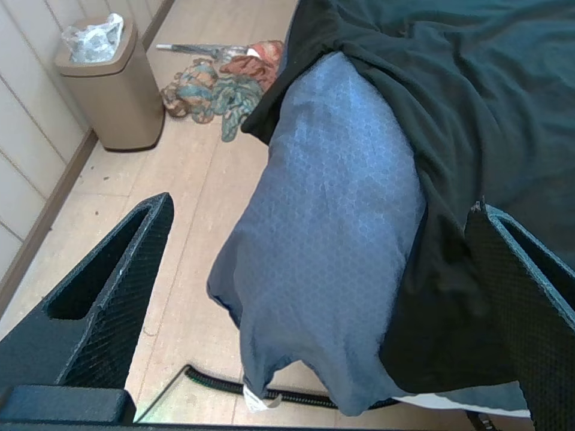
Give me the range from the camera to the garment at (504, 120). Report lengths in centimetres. 35.0 cm
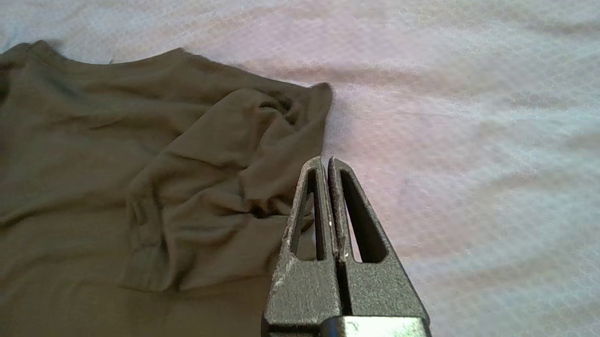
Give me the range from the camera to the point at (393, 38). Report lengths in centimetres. 23.4 cm
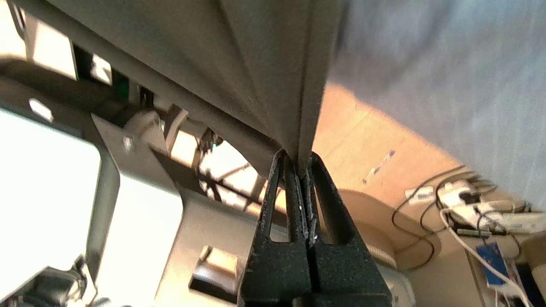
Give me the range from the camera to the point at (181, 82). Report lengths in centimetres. 21.1 cm
